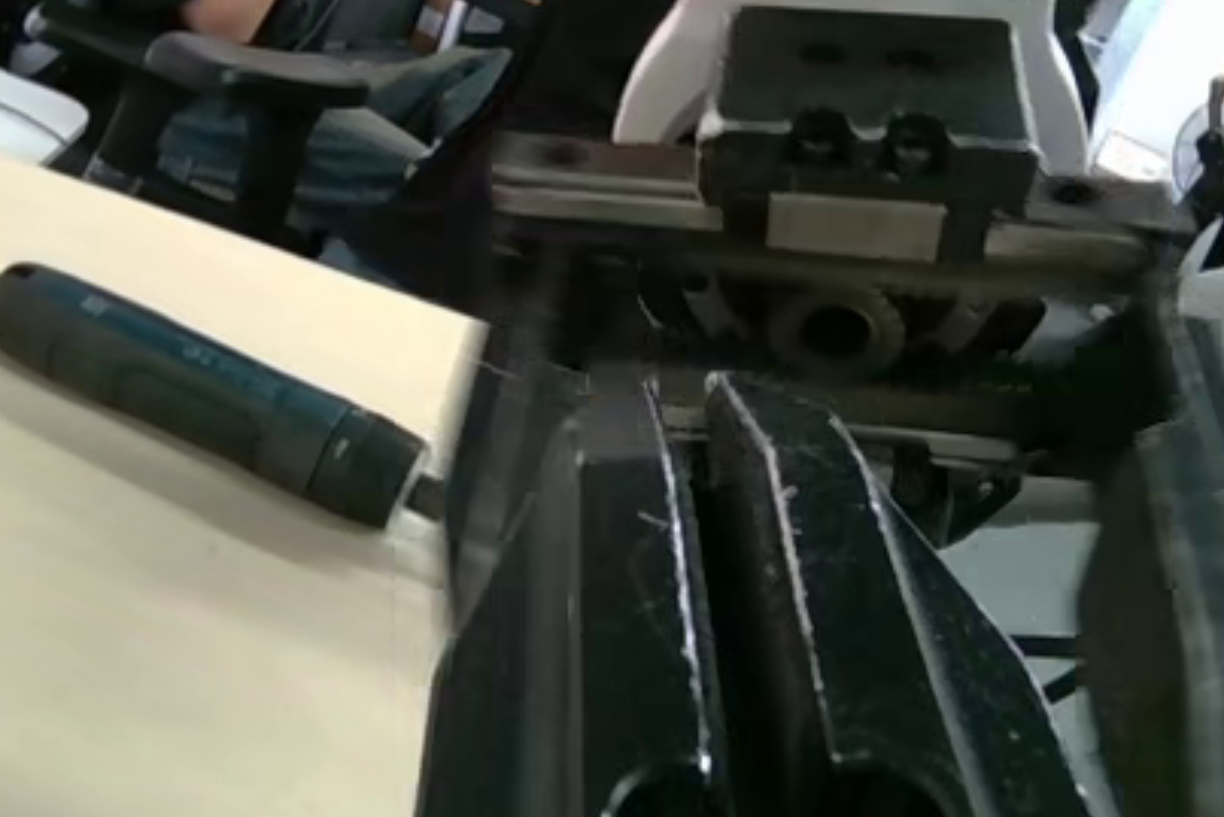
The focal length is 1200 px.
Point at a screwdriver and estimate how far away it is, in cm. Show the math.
Pixel: (126, 359)
Edges: (194, 446), (237, 352)
Span in pixels = √((237 − 194)² + (446 − 352)²) = 103 px
Real span ≈ 3.7 cm
Distance = focal length × real span ÷ span in pixels = 1200 × 3.7 ÷ 103 = 43.1 cm
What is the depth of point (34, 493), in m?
0.381
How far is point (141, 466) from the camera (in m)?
0.418
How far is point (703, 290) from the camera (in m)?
0.136
